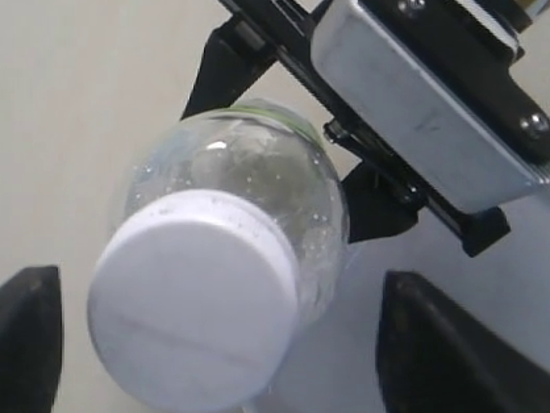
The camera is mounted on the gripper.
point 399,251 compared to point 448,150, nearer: point 448,150
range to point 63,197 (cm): 38
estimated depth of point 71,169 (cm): 38
